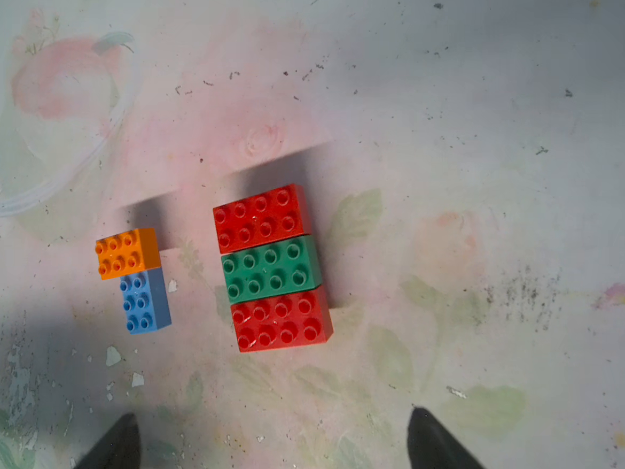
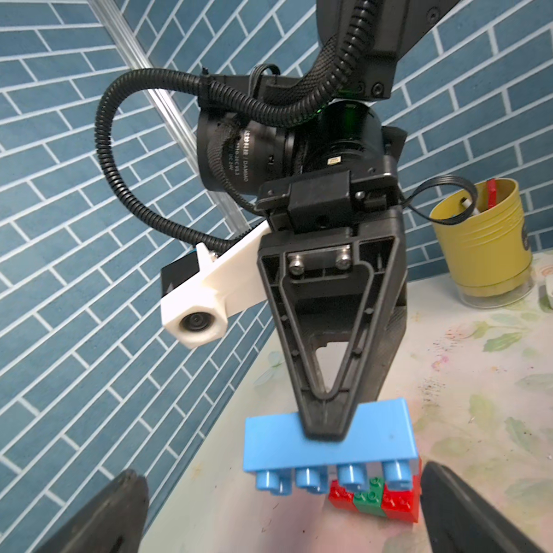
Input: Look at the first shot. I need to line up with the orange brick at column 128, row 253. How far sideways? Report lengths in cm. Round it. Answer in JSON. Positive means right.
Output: {"right_cm": -11}
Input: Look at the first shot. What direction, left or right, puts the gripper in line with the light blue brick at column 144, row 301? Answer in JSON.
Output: {"answer": "left"}
